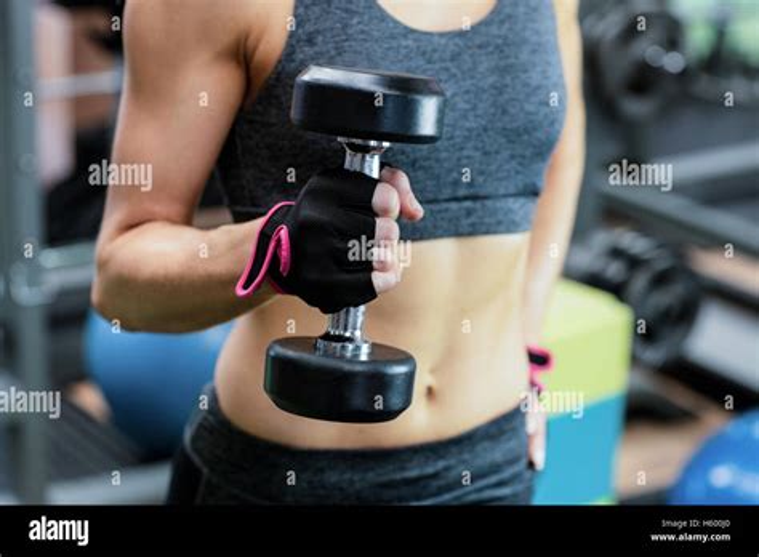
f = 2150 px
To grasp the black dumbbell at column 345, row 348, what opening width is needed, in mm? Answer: Roughly 97 mm.
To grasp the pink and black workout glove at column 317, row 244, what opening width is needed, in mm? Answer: Roughly 93 mm.
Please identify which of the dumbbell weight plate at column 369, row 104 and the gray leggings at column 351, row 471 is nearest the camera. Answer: The dumbbell weight plate is nearer.
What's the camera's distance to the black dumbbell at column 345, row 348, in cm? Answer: 153.6 cm.
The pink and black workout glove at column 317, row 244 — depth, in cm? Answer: The camera is 150.4 cm from the pink and black workout glove at column 317, row 244.
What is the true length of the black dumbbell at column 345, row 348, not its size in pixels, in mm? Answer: Estimated 244 mm.
